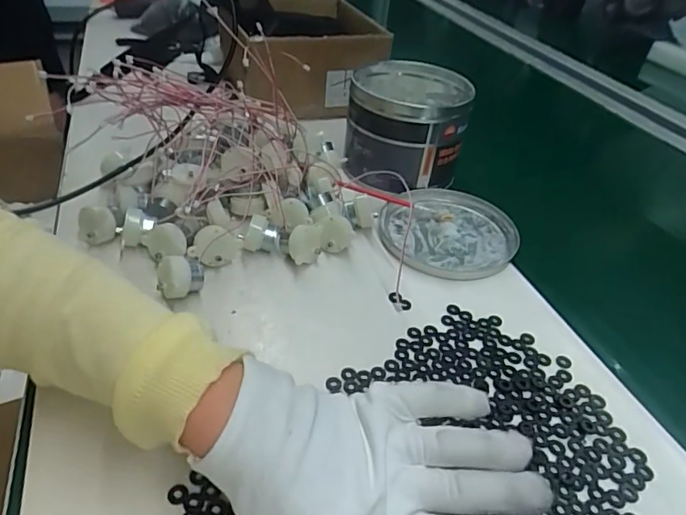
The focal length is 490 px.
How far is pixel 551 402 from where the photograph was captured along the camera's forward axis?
336 mm

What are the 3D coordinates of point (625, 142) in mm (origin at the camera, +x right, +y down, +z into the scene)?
(873, -356, 1518)

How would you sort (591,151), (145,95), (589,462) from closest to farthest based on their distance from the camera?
(589,462), (145,95), (591,151)

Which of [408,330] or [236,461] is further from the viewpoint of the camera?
[408,330]

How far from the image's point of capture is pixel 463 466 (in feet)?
0.874

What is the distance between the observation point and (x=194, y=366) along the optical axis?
24.0 centimetres

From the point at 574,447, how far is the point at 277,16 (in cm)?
65.9

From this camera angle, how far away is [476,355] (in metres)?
0.363

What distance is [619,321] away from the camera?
1.950 m

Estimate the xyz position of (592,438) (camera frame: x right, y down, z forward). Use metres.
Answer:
(0.160, 0.116, 0.315)

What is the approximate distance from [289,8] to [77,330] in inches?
24.37

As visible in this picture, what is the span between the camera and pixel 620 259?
1833 mm

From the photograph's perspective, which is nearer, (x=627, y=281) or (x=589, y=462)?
(x=589, y=462)

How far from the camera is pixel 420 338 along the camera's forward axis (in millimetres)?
371

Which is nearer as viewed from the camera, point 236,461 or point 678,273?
point 236,461

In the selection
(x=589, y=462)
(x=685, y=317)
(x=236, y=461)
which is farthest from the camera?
(x=685, y=317)

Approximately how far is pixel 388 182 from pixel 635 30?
91.7 centimetres

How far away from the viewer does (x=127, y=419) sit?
24.3 centimetres

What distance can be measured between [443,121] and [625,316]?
181.3 cm

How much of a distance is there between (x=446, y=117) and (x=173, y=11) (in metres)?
0.562

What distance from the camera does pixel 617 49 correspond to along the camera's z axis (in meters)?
1.116

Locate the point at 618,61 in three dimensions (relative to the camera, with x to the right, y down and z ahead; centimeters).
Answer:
(63.2, -45.0, 112.7)

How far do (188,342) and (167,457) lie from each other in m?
0.077
